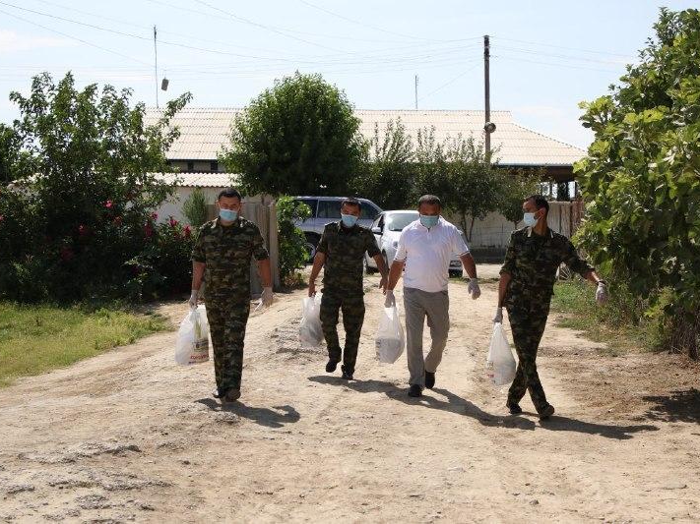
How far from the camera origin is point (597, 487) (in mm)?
6384

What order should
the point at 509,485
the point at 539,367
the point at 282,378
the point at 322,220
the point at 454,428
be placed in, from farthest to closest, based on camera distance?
the point at 322,220, the point at 539,367, the point at 282,378, the point at 454,428, the point at 509,485

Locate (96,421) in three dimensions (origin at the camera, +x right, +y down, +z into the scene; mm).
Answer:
(-1928, 1216, 7982)

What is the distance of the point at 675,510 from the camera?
5825 millimetres

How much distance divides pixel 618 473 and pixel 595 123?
4.33 metres

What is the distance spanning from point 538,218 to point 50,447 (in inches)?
163

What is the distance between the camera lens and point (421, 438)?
7.74 meters

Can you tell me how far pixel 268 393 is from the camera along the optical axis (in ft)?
30.4

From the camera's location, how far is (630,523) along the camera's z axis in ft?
18.5

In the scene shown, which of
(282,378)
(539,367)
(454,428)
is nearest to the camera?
(454,428)

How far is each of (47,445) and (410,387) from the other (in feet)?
11.7

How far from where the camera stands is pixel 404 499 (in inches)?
243

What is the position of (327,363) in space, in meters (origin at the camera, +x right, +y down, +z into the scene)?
(-0.24, 1.06, 10.88)

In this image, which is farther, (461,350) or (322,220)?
(322,220)

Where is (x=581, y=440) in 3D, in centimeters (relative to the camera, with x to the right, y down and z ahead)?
(174, 135, 782)

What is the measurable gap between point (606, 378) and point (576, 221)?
410 inches

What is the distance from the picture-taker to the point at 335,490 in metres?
6.40

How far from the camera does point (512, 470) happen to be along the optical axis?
6.87m

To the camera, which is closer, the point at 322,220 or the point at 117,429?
the point at 117,429

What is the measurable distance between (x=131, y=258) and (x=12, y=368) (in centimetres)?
681

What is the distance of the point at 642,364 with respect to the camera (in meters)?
12.0

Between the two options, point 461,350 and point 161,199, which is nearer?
point 461,350

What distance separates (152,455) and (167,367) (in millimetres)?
4032
